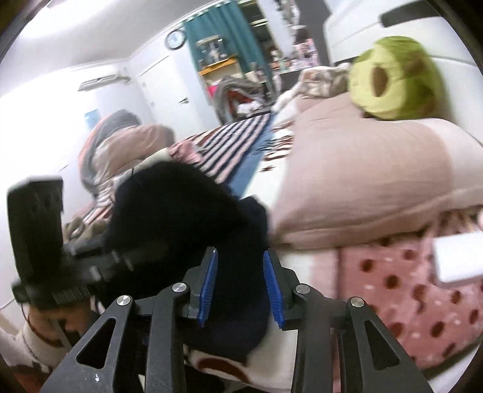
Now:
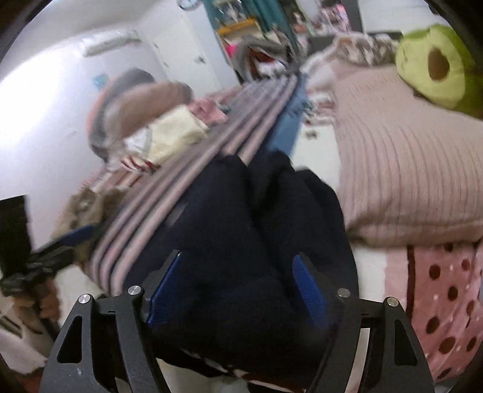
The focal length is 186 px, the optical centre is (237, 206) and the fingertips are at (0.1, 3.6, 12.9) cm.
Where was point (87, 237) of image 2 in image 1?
[80, 256]
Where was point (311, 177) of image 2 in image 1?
[251, 201]
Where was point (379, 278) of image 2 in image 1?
[304, 275]
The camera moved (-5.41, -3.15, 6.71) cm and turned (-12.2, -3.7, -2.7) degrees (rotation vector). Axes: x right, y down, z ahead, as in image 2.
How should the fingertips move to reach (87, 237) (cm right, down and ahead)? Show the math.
Same point in image 1: (80, 256)
Lens distortion: too large to triangulate
Depth ≈ 19.0 cm
Right of the camera ≈ -20.5 cm
Down from the camera ≈ 4.3 cm
Offset = (right, down, depth) - fingertips = (-20.5, 4.3, 19.0) - (0.1, 3.6, 12.9) = (-20.6, 0.7, 6.1) cm
Between the fingers? no
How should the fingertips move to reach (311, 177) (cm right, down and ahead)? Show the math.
Same point in image 1: (251, 201)
Lens distortion: too large to triangulate
Depth ≈ 22.6 cm
Right of the camera ≈ 9.7 cm
Down from the camera ≈ -3.7 cm
Offset = (right, down, depth) - fingertips = (9.7, -3.7, 22.6) - (0.1, 3.6, 12.9) = (9.6, -7.3, 9.7) cm
Between the fingers? no
